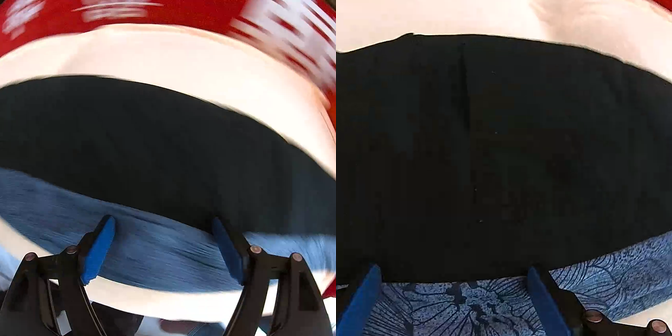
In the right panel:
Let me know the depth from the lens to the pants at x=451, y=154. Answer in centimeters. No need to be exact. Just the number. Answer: 15
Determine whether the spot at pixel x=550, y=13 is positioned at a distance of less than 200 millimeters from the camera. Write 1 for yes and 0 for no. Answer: 0
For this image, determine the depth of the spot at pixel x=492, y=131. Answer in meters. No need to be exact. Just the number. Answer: 0.16
